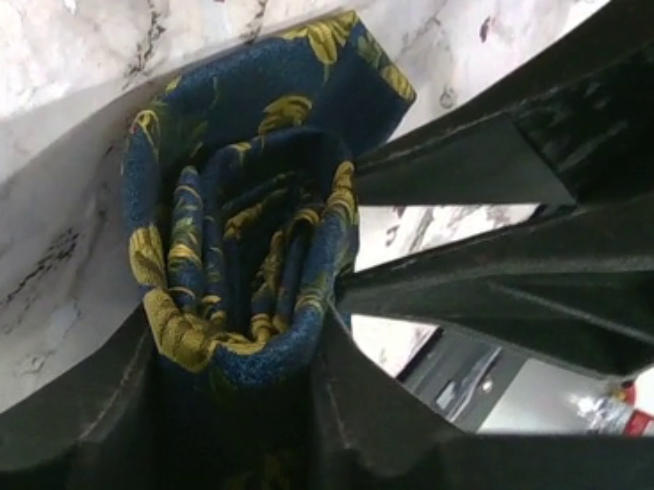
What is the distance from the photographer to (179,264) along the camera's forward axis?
0.390ft

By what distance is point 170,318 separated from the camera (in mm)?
108

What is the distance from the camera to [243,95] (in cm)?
16.7

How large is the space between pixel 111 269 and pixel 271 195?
0.043 m

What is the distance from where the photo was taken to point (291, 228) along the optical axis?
154mm

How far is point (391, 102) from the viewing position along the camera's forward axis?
206mm

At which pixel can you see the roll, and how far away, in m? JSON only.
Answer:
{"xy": [239, 230], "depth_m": 0.148}

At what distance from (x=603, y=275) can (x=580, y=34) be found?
56 mm

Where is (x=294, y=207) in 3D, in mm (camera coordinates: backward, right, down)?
(-163, -8, -9)

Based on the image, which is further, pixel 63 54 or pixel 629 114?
pixel 629 114

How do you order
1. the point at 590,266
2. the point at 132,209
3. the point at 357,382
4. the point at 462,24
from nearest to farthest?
the point at 357,382 < the point at 132,209 < the point at 590,266 < the point at 462,24

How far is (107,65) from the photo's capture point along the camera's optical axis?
0.144 m

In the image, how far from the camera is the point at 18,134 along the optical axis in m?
0.133

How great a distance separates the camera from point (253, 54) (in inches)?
6.57

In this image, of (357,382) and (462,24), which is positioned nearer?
(357,382)

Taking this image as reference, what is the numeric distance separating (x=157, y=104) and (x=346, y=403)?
0.283ft

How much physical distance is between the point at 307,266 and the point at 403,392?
0.142 ft

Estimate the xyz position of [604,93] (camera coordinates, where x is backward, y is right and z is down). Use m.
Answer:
(-0.167, 0.065, -0.035)
